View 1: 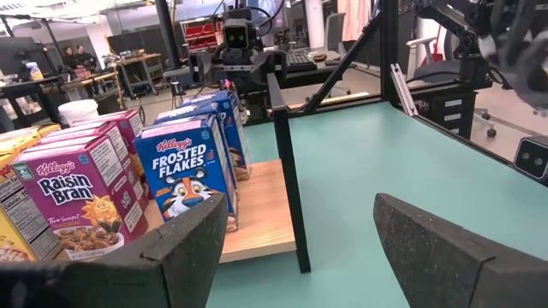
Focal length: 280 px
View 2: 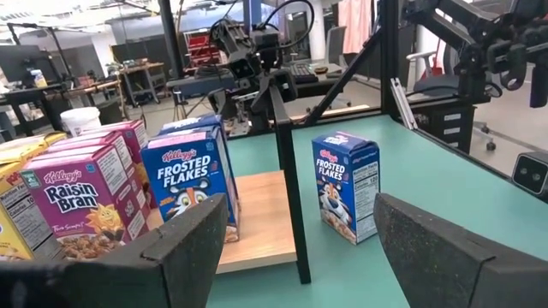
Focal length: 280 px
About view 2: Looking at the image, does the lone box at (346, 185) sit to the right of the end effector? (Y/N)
Y
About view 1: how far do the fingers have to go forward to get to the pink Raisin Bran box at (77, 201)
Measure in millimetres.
142 millimeters
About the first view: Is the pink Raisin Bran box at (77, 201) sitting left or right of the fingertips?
Left
